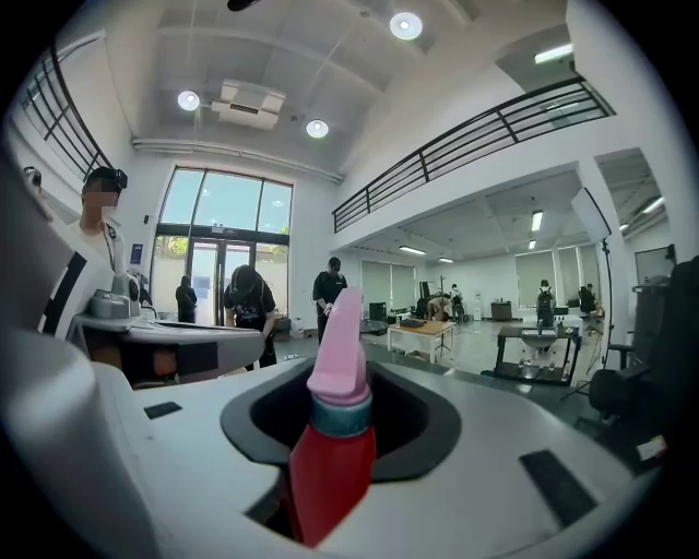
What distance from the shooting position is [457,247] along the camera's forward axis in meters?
3.534

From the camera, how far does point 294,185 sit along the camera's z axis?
10.836 ft

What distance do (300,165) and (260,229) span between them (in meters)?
1.650

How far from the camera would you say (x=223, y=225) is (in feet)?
8.780

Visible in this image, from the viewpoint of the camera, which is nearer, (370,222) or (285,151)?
(370,222)

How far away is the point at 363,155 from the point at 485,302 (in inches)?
207.34

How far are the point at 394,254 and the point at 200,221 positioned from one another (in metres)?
4.816

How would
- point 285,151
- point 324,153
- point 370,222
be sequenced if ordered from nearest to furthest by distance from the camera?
point 370,222 < point 285,151 < point 324,153

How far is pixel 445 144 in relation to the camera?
1.541 metres

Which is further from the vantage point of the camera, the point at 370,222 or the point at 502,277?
the point at 502,277

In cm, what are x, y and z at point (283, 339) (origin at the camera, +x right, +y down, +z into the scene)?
(-120.8, 110.6, 282.7)

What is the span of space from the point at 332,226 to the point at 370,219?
1.371 metres

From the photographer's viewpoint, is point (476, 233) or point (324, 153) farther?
point (324, 153)

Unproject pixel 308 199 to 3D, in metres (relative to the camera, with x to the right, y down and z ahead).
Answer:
(-0.909, -1.797, 3.441)

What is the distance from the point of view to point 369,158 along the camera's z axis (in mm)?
2825

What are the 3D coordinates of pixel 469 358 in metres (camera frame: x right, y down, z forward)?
(1.810, 1.202, 2.025)

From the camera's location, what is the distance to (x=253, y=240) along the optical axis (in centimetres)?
297.0

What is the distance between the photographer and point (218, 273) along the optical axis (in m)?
2.608

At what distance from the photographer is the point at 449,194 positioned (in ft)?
4.987

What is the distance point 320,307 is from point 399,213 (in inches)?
63.14

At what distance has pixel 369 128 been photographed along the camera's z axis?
2.614 m

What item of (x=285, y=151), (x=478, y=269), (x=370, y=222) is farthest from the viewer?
(x=478, y=269)

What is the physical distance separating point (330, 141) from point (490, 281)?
5.792 metres
